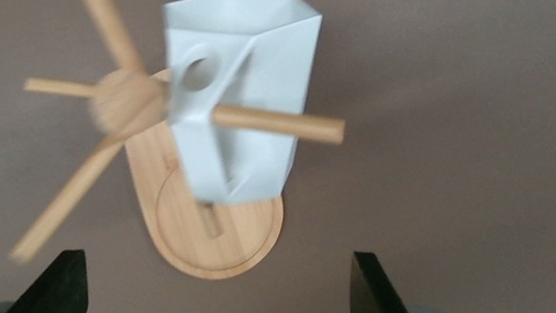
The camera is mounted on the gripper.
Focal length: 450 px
* **finger-to-cup at (243, 93) gap:** 8 cm
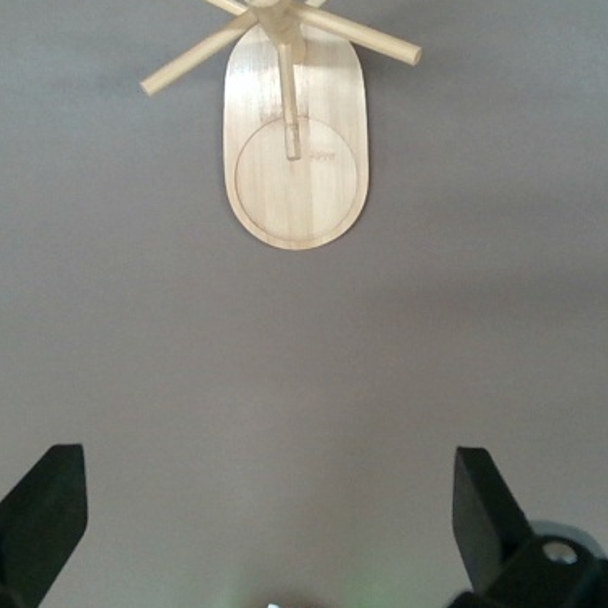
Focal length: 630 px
* **finger-to-rack at (291, 144) gap:** 29 cm
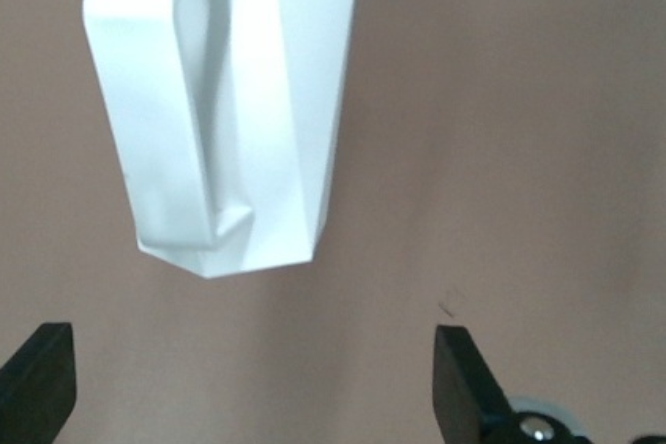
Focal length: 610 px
* **finger-to-cup at (231, 92) gap:** 7 cm
